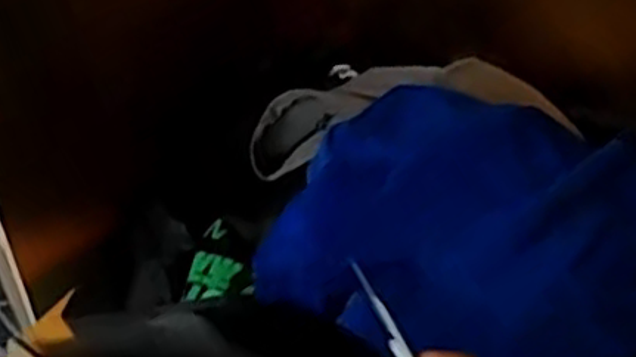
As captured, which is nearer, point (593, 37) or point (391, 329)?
point (391, 329)

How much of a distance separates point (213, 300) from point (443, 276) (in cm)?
25.6

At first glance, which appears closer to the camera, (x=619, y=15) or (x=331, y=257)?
(x=331, y=257)

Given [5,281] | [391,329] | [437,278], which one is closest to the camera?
[391,329]

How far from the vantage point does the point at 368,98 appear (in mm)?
1115

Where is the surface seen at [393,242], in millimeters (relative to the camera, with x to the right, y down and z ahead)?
(78, 66, 923)

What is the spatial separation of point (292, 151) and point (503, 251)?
35.8cm

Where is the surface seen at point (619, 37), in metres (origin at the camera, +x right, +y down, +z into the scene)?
(0.369, -0.173, 1.098)

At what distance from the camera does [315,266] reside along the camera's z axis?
92.6cm

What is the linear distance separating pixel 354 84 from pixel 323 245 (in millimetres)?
288

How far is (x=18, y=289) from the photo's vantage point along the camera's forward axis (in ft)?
3.928

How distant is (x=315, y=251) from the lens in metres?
0.932

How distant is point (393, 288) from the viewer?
3.017 ft

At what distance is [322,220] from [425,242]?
0.363 ft

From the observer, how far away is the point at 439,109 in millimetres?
983

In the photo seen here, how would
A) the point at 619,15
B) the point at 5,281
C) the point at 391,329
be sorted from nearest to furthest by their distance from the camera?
the point at 391,329 → the point at 619,15 → the point at 5,281

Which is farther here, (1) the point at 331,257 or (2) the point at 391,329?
(1) the point at 331,257

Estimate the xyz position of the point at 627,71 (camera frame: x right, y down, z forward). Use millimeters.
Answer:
(385, -133, 1115)

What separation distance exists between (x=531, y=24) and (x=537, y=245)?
1.346 feet

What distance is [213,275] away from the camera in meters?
1.013

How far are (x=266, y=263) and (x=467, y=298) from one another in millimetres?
211

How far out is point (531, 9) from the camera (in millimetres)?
1193

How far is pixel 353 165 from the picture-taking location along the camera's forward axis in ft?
3.177
